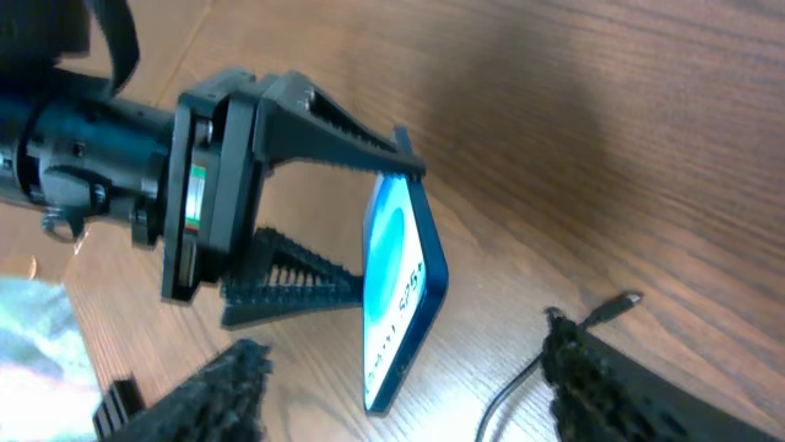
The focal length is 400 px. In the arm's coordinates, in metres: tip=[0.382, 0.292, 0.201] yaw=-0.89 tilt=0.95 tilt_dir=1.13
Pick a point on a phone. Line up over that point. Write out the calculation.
Phone: at (405, 284)
Spot straight below the gripper: (555, 380)
Error right in the picture ≈ -0.015 m
Error up in the picture ≈ 0.029 m
Picture right, in the arm's axes = (cos(yaw), sin(yaw)) = (cos(-0.89), sin(-0.89)) = (0.629, -0.777)
Picture up, in the arm's axes = (-sin(yaw), cos(yaw)) = (0.777, 0.629)
Move = error right · picture right + error up · picture up = -0.015 · (0.629, -0.777) + 0.029 · (0.777, 0.629) = (0.013, 0.030) m
Goal = tip + move = (0.382, 0.292) + (0.013, 0.030) = (0.395, 0.322) m
Distance to move = √(0.013² + 0.030²) = 0.033 m
Lined up before the move (within 0.02 m)? 0.033 ≥ 0.02, so no
